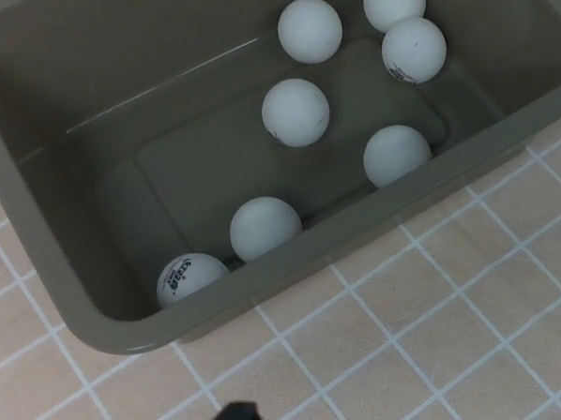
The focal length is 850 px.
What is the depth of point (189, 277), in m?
0.440
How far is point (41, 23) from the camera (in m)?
0.465
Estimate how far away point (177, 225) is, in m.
0.493
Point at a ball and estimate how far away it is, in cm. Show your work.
Position in the image: (310, 25)
Opposite edges: (278, 30), (342, 30)
Span in the image = 342 - 278 = 64 px
True span ≈ 4.0 cm
Depth = focal length * true span / span in the image = 850 * 4.0 / 64 = 53.1 cm
